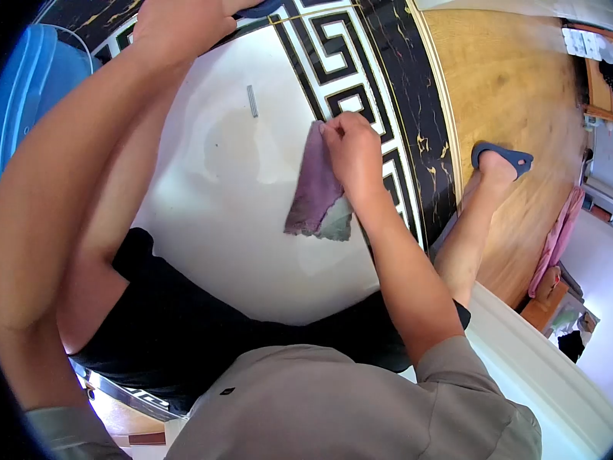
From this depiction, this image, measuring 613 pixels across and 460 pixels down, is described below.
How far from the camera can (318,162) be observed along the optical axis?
0.356 meters

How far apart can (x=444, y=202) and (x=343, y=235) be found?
0.285 meters

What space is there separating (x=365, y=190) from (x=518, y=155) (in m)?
0.560

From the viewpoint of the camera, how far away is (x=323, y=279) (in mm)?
462

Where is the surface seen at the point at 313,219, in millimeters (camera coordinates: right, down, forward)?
(12, -17, 390)

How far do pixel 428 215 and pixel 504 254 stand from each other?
775mm

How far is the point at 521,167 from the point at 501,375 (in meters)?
0.571

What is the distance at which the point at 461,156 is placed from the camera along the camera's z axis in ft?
1.547

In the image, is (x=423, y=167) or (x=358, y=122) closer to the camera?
(x=358, y=122)

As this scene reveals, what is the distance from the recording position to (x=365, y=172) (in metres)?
0.282

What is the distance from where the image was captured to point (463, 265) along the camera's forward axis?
1.430 ft

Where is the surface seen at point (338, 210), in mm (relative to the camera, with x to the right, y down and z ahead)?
(54, -34, 397)

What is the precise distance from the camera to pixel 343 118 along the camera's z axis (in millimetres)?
291

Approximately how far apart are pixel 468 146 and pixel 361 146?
1.317 feet

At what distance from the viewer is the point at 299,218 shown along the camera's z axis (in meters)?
0.383

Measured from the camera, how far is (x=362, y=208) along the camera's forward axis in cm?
29.2

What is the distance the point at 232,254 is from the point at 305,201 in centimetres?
15.1

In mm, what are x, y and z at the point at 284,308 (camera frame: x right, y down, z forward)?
(-45, 152, 440)

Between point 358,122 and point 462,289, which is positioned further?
point 462,289

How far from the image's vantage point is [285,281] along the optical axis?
0.434m
